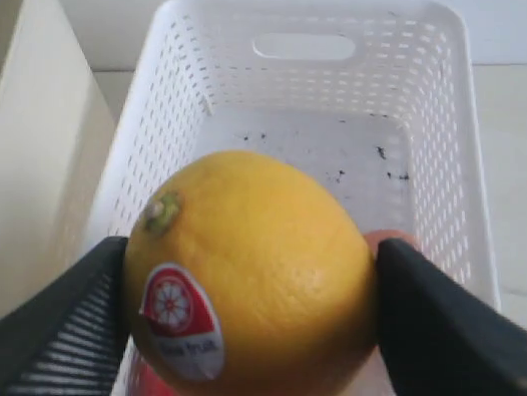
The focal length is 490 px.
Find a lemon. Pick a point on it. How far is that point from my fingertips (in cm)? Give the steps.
Where the fingertips would meet: pixel (257, 274), depth ≈ 12.0 cm
Lemon: pixel (264, 216), depth ≈ 9.6 cm
Forward = object depth - fingertip depth = 9.6 - 12.0 = -2.4 cm
Right of the fingertips ≈ 0.1 cm
Down from the fingertips ≈ -1.8 cm
Total distance = √(forward² + right² + down²) = √((-2.4)² + 0.1² + (-1.8)²) = 3.0 cm
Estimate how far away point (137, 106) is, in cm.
21.9
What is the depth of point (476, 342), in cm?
7.5
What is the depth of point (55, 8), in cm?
20.8
